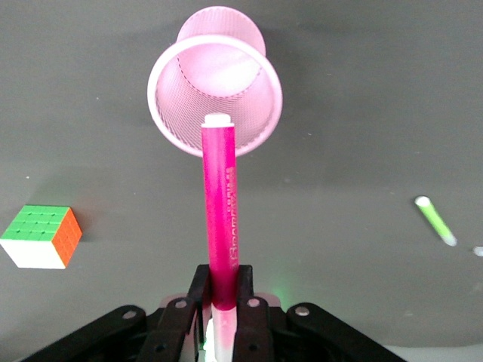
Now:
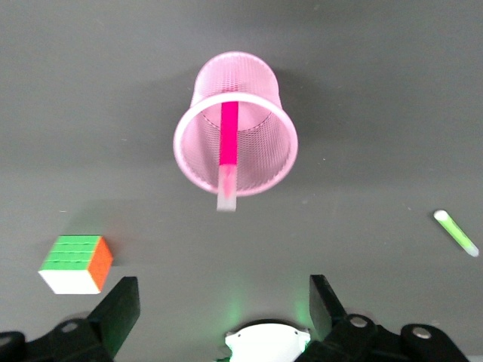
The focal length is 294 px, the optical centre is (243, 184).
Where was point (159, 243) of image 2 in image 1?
[133, 218]
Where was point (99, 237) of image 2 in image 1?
[67, 209]
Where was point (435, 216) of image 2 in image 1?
[417, 202]
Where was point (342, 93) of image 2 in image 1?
[331, 62]
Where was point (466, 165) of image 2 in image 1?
[450, 149]
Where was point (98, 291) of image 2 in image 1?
[63, 266]
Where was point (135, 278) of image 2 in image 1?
on the gripper
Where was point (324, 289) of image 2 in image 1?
on the gripper
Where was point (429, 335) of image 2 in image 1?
on the gripper
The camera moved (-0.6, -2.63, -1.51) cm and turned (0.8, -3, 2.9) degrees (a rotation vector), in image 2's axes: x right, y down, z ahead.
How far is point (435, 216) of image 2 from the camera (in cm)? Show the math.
Same point in image 1: (417, 202)
Lens distortion: small
Corrected for the turn = (417, 202) rotated by (-0.8, 3, -2.9) degrees = (439, 197)
Parallax in y = 197 − 216 = -19 px
Pixels from centre = 197 − 184 = 13 px
Depth = (focal length × move down − pixels from centre × move ahead) ÷ parallax = (294 × (-2.63) − 13 × (-1.51)) ÷ (-19) = (-773.22 − (-19.63)) ÷ (-19) = -753.59 ÷ (-19) = 39.7 cm
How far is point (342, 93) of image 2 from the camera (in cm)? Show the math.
Same point in image 1: (331, 62)
Lens distortion: small
Corrected for the turn = (331, 62) rotated by (-0.8, 3, -2.9) degrees = (341, 60)
Parallax in y = 60 − 93 = -33 px
Pixels from centre = 60 − 184 = -124 px
Depth = (focal length × move down − pixels from centre × move ahead) ÷ parallax = (294 × (-2.63) − (-124) × (-1.51)) ÷ (-33) = (-773.22 − 187.24) ÷ (-33) = -960.46 ÷ (-33) = 29.1 cm
